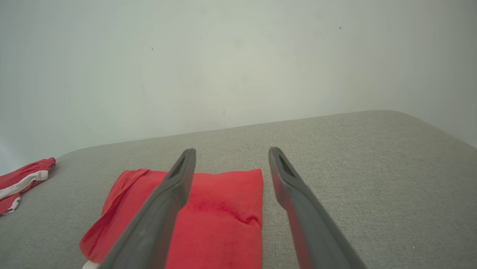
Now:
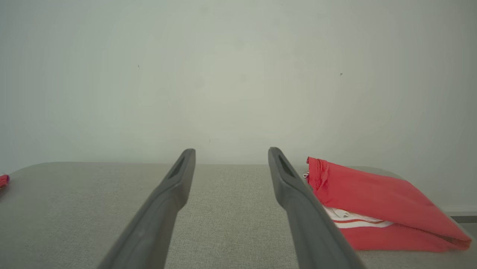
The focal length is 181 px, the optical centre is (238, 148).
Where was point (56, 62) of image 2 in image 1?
[77, 57]
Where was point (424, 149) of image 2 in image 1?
[427, 91]
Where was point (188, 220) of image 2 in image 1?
[221, 159]
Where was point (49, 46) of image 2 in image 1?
[69, 42]
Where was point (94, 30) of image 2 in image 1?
[108, 20]
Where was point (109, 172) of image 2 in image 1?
[143, 142]
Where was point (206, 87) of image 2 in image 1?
[216, 59]
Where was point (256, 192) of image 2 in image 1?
[275, 136]
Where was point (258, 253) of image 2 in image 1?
hidden
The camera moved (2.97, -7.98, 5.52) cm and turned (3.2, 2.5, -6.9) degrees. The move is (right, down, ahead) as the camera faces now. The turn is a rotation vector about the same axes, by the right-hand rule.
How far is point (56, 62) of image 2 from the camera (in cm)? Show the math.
Same point in image 1: (77, 57)
Lens distortion: too large to triangulate
Depth ≈ 53.7 cm
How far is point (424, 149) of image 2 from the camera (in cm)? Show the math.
Same point in image 1: (427, 91)
Lens distortion: too large to triangulate
Depth ≈ 52.1 cm
